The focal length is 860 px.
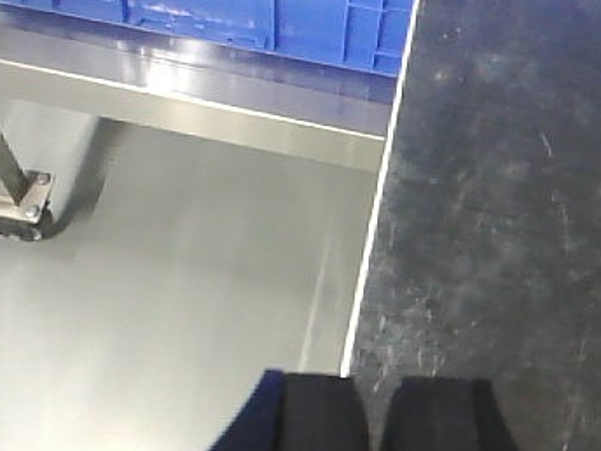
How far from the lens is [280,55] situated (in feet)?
2.682

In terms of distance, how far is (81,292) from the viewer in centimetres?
117.2

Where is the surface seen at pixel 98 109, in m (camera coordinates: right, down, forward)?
(-0.187, -0.108, 0.826)

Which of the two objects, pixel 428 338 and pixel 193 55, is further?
pixel 193 55

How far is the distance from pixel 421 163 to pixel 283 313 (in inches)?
34.89

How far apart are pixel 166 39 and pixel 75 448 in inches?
20.81

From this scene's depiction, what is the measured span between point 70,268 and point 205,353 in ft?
0.731

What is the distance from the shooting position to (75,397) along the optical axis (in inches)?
43.32

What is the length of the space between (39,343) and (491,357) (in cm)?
97.3

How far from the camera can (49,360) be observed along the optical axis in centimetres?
112.4

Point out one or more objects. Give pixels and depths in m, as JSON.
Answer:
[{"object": "caster", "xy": [9, 200], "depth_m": 1.090}]

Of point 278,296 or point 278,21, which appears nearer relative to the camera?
point 278,21

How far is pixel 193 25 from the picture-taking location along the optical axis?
0.811 m

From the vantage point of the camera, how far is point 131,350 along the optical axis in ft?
3.712

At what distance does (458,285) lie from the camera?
264mm

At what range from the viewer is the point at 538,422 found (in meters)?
0.243

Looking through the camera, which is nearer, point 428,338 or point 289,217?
point 428,338

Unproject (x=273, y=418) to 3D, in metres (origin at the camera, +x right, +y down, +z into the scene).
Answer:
(-0.003, 0.024, 0.106)
